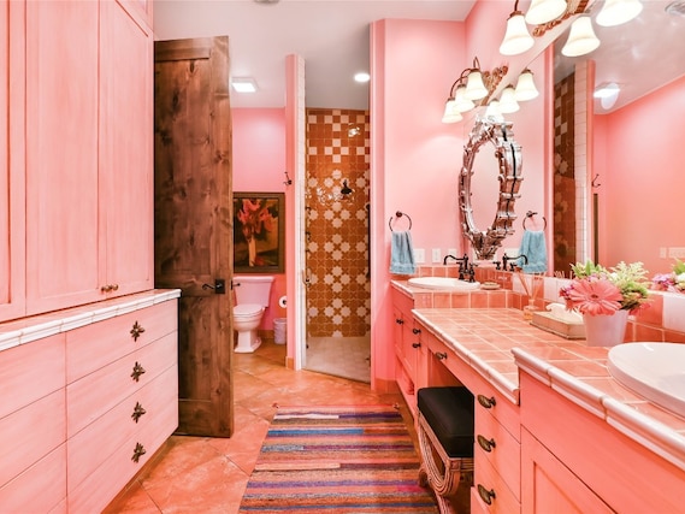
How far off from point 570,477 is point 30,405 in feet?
4.94

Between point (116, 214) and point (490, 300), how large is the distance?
2.06 m

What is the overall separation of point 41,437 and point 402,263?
221 cm

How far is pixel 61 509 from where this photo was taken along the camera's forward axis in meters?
1.22

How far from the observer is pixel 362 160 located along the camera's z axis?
4.45m

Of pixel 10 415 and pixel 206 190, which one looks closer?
pixel 10 415

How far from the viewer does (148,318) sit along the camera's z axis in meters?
1.77

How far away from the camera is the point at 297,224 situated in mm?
3275

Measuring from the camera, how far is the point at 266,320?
4.41 meters

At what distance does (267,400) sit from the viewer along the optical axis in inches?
106

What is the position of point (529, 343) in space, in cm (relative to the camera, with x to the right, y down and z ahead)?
(67, 31, 124)

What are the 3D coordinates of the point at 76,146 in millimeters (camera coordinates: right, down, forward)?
(-1088, -453, 1417)

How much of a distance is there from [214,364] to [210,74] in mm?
1759

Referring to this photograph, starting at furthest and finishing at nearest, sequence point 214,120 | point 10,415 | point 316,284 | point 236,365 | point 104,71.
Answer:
point 316,284, point 236,365, point 214,120, point 104,71, point 10,415

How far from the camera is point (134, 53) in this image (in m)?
1.81

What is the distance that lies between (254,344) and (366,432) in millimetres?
2181

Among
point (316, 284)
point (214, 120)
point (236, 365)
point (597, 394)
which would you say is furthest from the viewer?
point (316, 284)

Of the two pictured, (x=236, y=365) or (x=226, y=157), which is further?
(x=236, y=365)

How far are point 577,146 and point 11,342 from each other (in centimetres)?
214

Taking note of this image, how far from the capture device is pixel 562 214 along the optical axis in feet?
5.20

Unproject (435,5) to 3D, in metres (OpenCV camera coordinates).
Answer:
(0.70, -1.91, 2.61)

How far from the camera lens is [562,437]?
0.72 metres

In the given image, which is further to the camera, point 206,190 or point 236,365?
point 236,365
